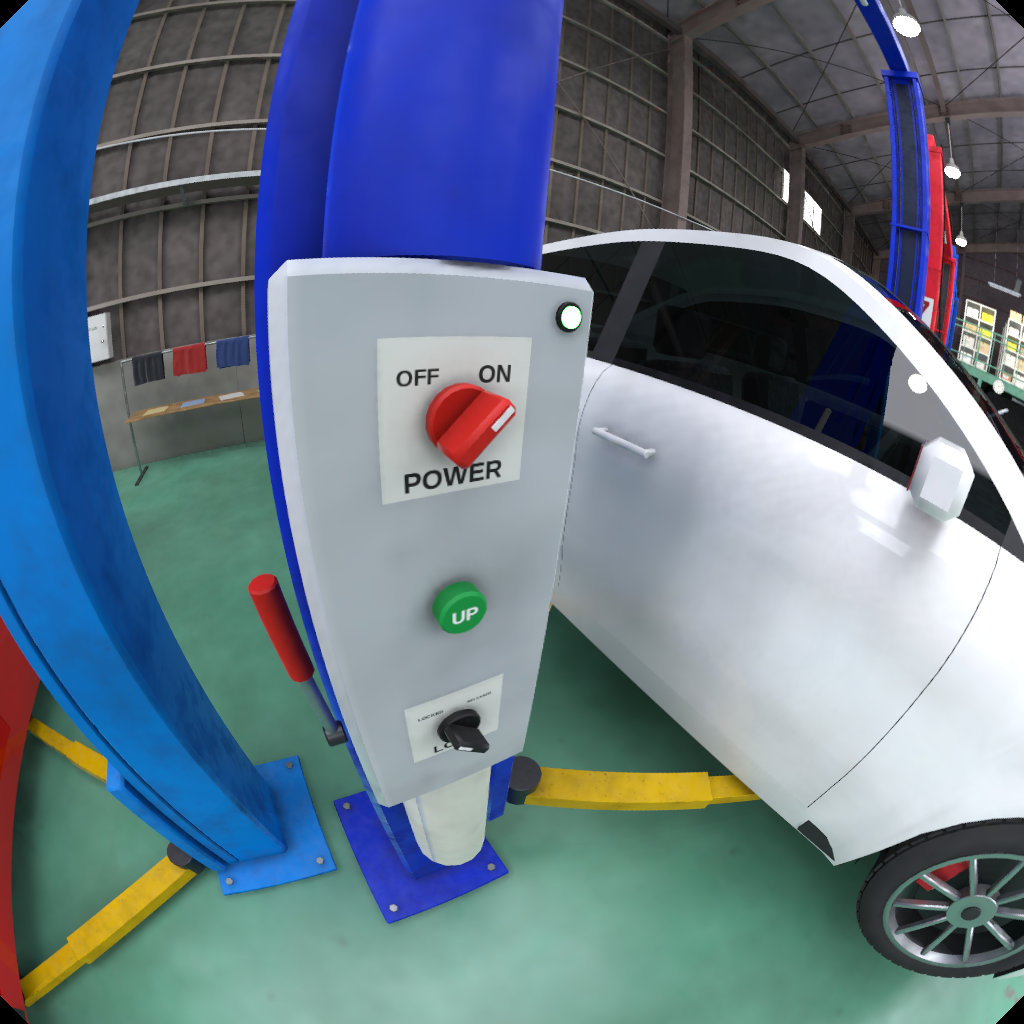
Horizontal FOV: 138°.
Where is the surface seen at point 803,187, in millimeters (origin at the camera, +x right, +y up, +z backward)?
(7012, 7806, -6345)

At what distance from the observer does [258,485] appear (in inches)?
120.76

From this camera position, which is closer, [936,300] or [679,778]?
[679,778]

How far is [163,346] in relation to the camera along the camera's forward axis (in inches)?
118.95

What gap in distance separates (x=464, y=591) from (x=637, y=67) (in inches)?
322.65

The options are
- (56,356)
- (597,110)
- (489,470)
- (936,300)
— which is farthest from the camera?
(597,110)

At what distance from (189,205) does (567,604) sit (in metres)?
4.758

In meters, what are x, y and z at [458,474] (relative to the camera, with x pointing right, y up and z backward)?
(-0.029, 0.020, -0.228)

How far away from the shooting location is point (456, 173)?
15.5 centimetres

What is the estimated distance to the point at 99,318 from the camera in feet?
7.687

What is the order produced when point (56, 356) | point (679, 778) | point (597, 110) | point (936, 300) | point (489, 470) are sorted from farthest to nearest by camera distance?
point (597, 110)
point (936, 300)
point (679, 778)
point (56, 356)
point (489, 470)

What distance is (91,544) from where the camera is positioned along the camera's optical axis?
413 mm

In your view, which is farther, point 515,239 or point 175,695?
point 175,695

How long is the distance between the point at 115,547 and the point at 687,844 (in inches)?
67.46

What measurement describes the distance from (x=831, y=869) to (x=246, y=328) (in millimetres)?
5663

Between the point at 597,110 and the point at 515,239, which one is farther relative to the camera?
the point at 597,110

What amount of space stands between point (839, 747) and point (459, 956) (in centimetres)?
109.4

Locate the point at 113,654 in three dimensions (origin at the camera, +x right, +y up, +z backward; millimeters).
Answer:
(-631, -226, -434)

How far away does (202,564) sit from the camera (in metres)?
2.088

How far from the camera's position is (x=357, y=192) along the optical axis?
0.159 meters

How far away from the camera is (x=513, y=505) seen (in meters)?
0.260

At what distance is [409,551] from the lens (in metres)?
0.234

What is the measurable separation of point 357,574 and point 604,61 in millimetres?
7652
